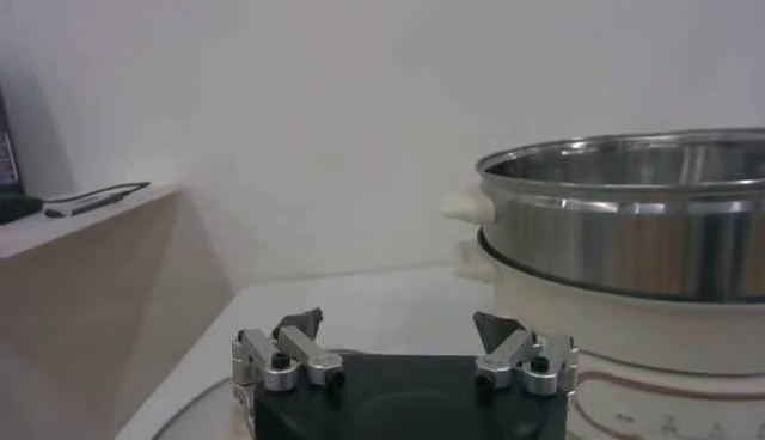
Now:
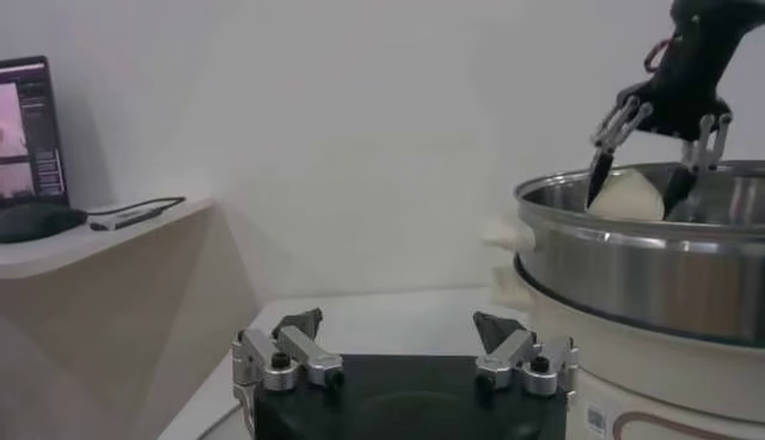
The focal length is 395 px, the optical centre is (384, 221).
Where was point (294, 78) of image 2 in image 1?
[258, 56]
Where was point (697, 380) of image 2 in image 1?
[648, 338]
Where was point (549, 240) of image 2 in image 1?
[508, 211]
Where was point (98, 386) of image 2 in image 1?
[69, 380]
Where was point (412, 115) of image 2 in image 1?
[381, 93]
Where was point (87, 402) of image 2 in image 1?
[58, 397]
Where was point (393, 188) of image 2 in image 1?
[364, 168]
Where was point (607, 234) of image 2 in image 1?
[564, 201]
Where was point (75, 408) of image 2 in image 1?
[46, 404]
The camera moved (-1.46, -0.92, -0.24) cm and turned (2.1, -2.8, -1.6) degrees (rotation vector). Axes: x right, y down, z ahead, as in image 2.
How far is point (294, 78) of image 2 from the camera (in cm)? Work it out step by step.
In image 1: (258, 56)
Lens distortion: small
Without the rotation = (258, 56) rotated by (-2.1, 2.8, 1.6) degrees = (285, 72)
Disparity in x = 285 − 294 = -9 px, too small to triangulate
Depth by eye ≈ 64.7 cm
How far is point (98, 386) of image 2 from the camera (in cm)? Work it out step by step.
In image 1: (69, 380)
Lens distortion: small
Without the rotation = (69, 380) rotated by (-2.1, 2.8, 1.6) degrees = (91, 382)
Disparity in x = 91 − 98 = -7 px, too small to triangulate
Depth by eye ≈ 82.5 cm
